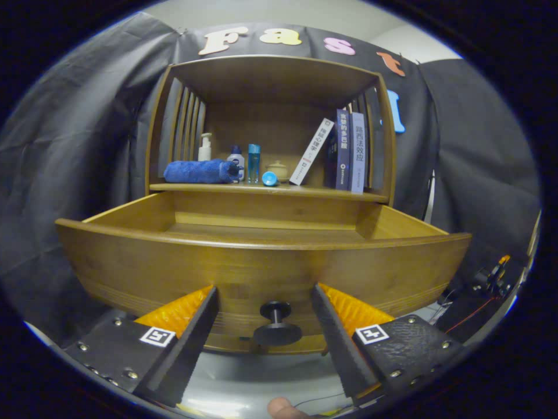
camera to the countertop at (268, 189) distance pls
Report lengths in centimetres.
36.3 centimeters
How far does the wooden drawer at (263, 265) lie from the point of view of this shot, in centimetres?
14.1 centimeters
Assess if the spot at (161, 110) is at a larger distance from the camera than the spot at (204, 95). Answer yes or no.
No
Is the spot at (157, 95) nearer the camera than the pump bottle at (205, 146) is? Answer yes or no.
Yes
